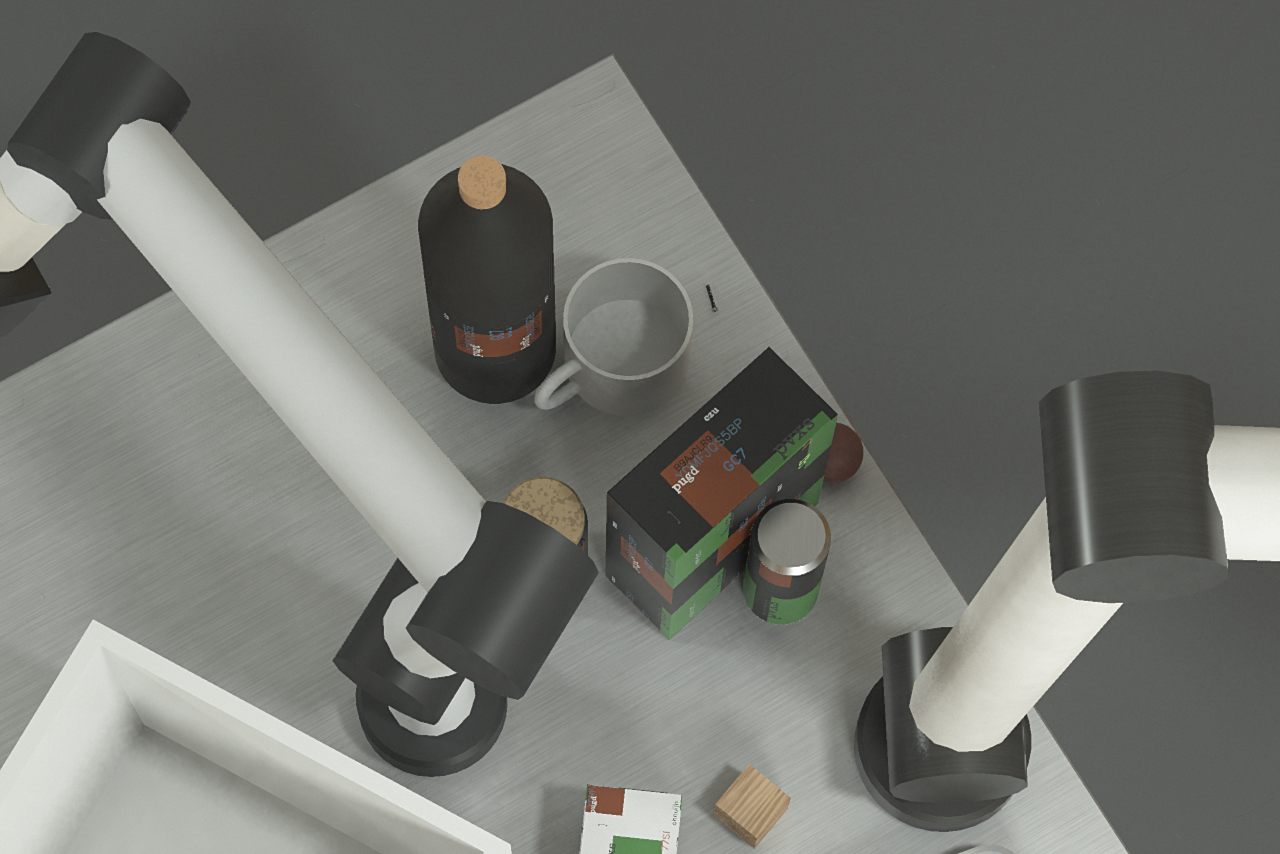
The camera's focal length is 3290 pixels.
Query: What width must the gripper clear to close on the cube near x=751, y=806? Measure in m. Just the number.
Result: 0.04
